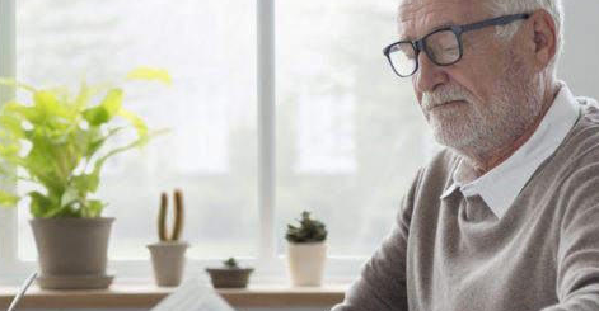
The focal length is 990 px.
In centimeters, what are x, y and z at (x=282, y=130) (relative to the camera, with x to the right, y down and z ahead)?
(-5, -7, 288)

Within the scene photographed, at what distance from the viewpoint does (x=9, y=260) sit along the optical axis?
2.80 meters

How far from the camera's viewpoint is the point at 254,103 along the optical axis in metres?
2.88

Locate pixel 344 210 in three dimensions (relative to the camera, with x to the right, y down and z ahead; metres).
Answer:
(0.13, 0.16, 2.88)

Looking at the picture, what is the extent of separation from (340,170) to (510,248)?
4.94 feet

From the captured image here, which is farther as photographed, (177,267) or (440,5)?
(177,267)

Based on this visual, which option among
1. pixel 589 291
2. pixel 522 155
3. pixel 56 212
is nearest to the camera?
pixel 589 291

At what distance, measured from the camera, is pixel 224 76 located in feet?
9.45

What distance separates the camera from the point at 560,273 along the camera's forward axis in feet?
3.73

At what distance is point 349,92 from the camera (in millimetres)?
2888

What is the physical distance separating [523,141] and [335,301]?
1112 mm

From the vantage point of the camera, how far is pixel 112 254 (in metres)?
2.84

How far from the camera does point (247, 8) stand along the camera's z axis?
2.89 meters

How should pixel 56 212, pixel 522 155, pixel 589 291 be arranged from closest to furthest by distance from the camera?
1. pixel 589 291
2. pixel 522 155
3. pixel 56 212

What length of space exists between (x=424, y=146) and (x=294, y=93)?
407 millimetres

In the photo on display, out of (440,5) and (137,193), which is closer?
(440,5)

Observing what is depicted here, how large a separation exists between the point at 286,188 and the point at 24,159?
2.48ft

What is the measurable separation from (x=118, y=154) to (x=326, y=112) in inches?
24.1

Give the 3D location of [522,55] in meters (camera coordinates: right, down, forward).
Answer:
(0.33, -0.15, 1.50)

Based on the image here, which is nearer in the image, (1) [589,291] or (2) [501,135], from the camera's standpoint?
(1) [589,291]

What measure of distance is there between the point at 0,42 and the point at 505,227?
1839 mm

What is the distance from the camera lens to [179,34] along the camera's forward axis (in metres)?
2.87

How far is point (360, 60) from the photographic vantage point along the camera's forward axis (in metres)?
2.89
